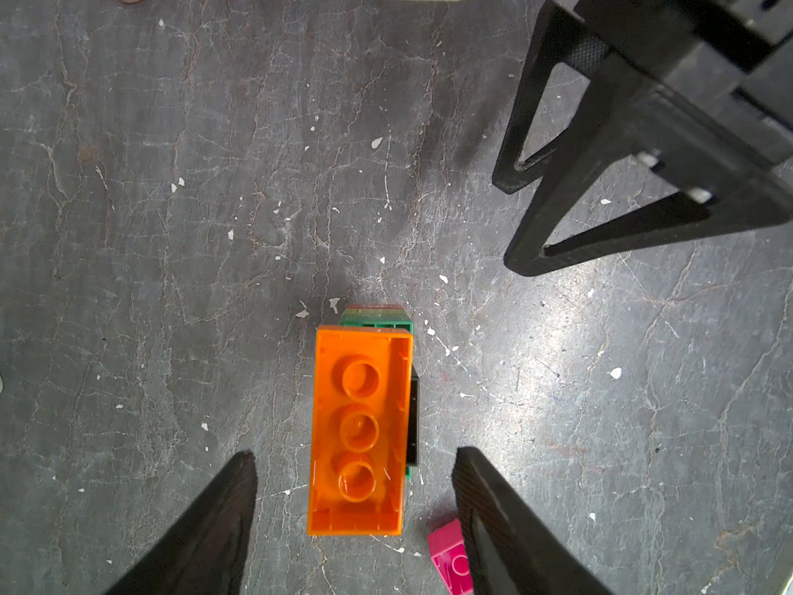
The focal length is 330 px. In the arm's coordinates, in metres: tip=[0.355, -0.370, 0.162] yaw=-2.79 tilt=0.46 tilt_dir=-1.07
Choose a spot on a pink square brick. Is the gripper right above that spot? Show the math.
Pink square brick: pixel (447, 548)
Where the gripper would land: (358, 448)
Offset right in the image ≈ 0.052 m
Offset up in the image ≈ -0.117 m
Image right, in the arm's axes = (cos(yaw), sin(yaw)) = (cos(-2.79), sin(-2.79)) = (-0.939, -0.344)
Image up, in the arm's axes = (-sin(yaw), cos(yaw)) = (0.344, -0.939)
Move = offset right * image right + offset up * image up = 0.052 * (-0.939, -0.344) + (-0.117) * (0.344, -0.939) = (-0.089, 0.092) m
Target = tip + move = (0.355, -0.370) + (-0.089, 0.092) = (0.266, -0.278) m
Length of the move = sqrt((-0.089)^2 + 0.092^2) = 0.128 m
Lined up (within 0.02 m)? 0.128 >= 0.02, so no
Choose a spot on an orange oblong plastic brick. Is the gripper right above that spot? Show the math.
Orange oblong plastic brick: pixel (364, 358)
Where the gripper would land: (358, 448)
Offset right in the image ≈ 0.002 m
Offset up in the image ≈ 0.027 m
Image right, in the arm's axes = (cos(yaw), sin(yaw)) = (cos(-2.79), sin(-2.79)) = (-0.939, -0.344)
Image up, in the arm's axes = (-sin(yaw), cos(yaw)) = (0.344, -0.939)
Move = offset right * image right + offset up * image up = 0.002 * (-0.939, -0.344) + 0.027 * (0.344, -0.939) = (0.007, -0.026) m
Target = tip + move = (0.355, -0.370) + (0.007, -0.026) = (0.362, -0.396) m
Length of the move = sqrt(0.007^2 + (-0.026)^2) = 0.027 m
Lined up (within 0.02 m)? 0.027 >= 0.02, so no
